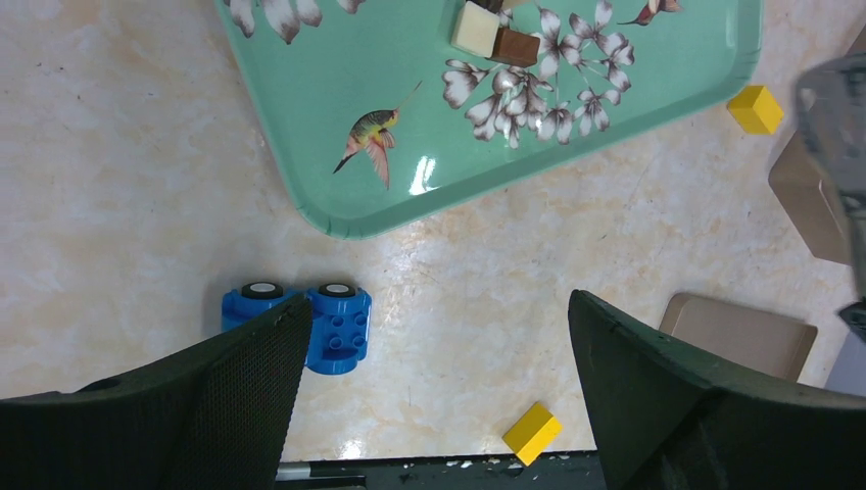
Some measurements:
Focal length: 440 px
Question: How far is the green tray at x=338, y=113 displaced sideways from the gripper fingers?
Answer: Relative to the jaws, the side-to-side position of the green tray at x=338, y=113 is 7 cm left.

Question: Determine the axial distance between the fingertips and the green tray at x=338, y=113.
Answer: Depth-wise, along the approach, the green tray at x=338, y=113 lies in front of the fingers by 16 cm.

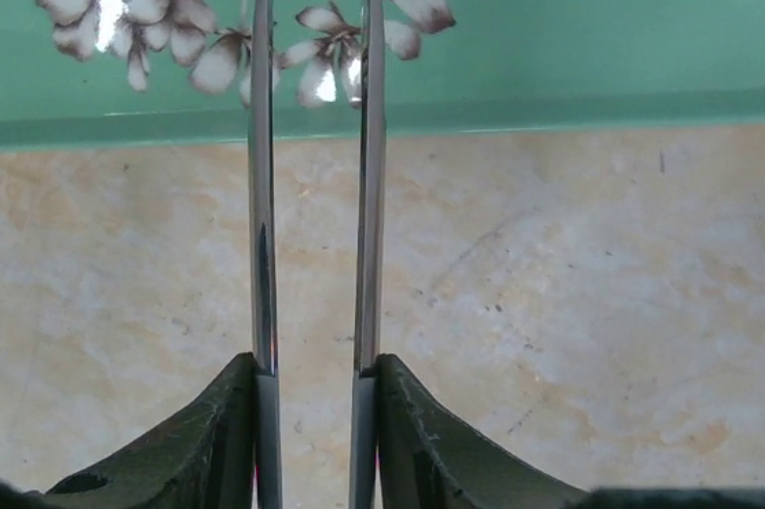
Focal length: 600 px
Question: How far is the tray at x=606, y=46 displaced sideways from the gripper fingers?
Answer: Relative to the jaws, the side-to-side position of the tray at x=606, y=46 is 10 cm right.

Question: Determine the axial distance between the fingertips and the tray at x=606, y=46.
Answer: Depth-wise, along the approach, the tray at x=606, y=46 lies in front of the fingers by 12 cm.

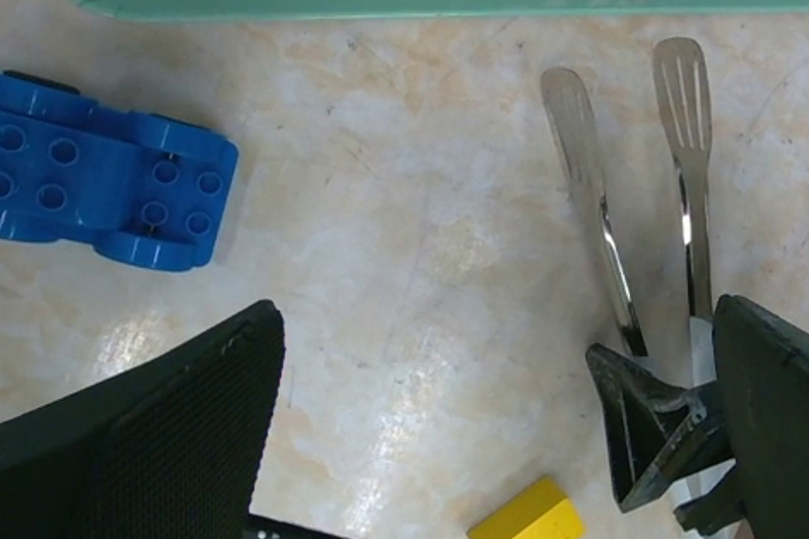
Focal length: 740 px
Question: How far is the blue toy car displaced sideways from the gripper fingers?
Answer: Relative to the jaws, the side-to-side position of the blue toy car is 14 cm left.

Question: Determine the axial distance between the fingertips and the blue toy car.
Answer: Depth-wise, along the approach, the blue toy car lies in front of the fingers by 10 cm.

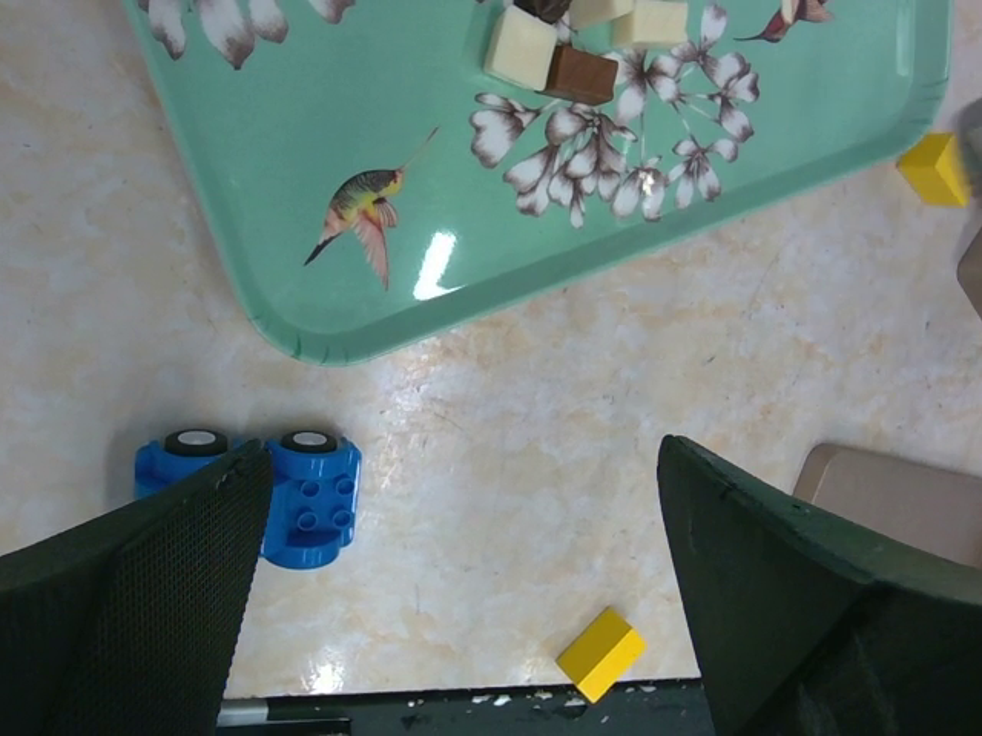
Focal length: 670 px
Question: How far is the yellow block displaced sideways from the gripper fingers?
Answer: Relative to the jaws, the side-to-side position of the yellow block is 30 cm right.

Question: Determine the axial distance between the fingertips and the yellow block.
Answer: Depth-wise, along the approach, the yellow block lies in front of the fingers by 29 cm.

